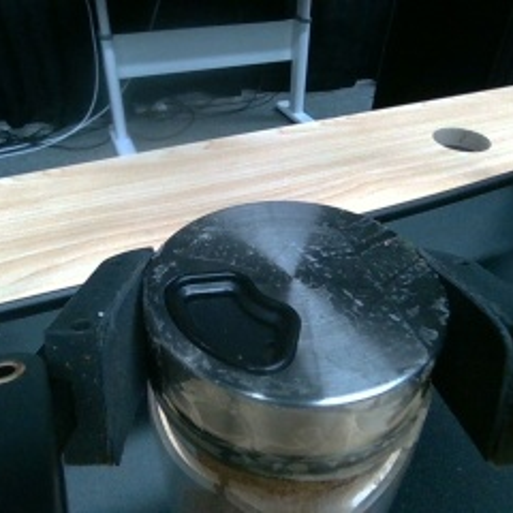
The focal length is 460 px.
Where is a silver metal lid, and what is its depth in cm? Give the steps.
Location: (296, 304)
Opposite edges: (150, 338), (441, 338)
Span in the image = 441 − 150 = 291 px
True span ≈ 4.6 cm
Depth = focal length × true span ÷ span in the image = 460 × 4.6 ÷ 291 = 7.3 cm
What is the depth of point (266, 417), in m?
0.065
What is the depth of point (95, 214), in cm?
27.3
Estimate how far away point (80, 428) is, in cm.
7.2
